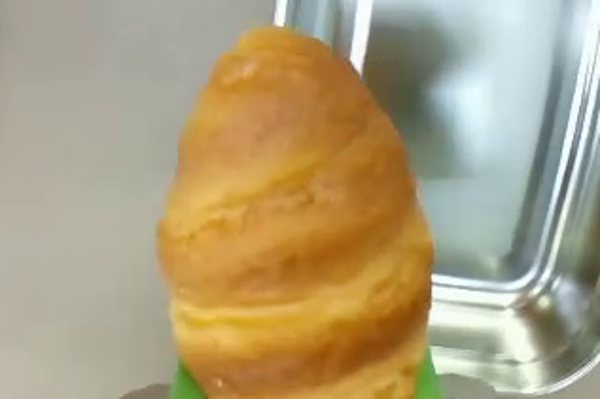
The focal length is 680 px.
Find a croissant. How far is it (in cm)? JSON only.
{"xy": [298, 275], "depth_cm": 9.9}
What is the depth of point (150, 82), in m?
0.260
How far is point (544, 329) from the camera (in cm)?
23.8
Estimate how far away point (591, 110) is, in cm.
23.6
